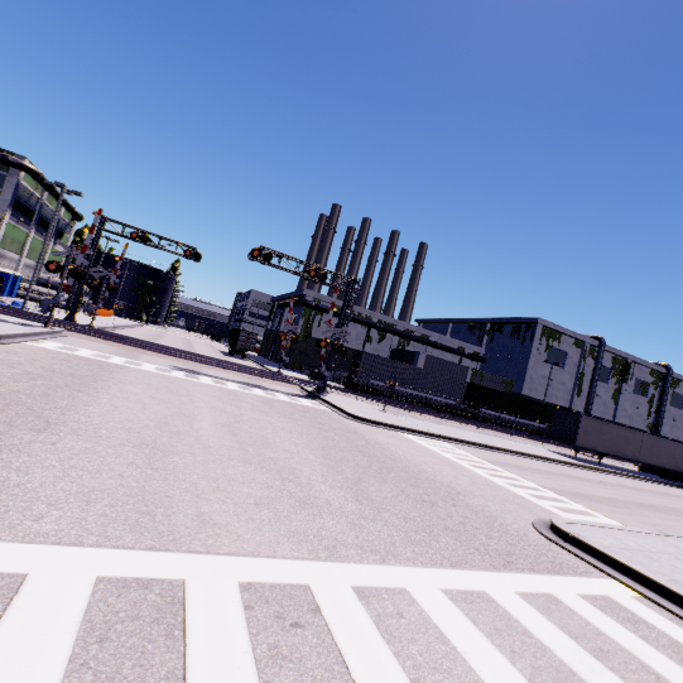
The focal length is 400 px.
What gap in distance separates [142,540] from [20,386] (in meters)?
7.98

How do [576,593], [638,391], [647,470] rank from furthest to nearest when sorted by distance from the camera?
1. [638,391]
2. [647,470]
3. [576,593]

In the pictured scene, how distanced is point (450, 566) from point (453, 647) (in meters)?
2.11

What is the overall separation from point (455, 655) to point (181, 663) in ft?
9.05

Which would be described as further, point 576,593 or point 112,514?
point 576,593

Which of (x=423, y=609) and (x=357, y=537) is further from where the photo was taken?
(x=357, y=537)

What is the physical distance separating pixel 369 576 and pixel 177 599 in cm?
251

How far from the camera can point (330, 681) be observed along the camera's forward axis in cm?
353

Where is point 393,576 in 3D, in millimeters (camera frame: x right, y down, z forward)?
(732, 3260, 5649)

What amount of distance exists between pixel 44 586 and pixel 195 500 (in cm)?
268

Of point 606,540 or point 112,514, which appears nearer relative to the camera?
point 112,514

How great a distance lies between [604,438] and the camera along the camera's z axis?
32.6 meters

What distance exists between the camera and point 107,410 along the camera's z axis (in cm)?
1035

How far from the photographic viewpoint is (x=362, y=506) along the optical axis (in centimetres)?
817

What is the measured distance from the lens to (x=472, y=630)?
483cm

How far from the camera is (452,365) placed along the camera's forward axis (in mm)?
52901

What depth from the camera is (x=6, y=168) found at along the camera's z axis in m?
43.8

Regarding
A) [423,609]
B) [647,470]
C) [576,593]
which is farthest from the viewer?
[647,470]

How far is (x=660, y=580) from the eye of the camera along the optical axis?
7.53 m

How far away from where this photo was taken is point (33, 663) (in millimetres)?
3026

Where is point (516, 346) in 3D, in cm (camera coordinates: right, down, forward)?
(2572, 77, 5810)

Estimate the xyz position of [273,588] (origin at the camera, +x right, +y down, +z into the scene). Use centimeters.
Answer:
(-76, 280, 465)

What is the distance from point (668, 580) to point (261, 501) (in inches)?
314
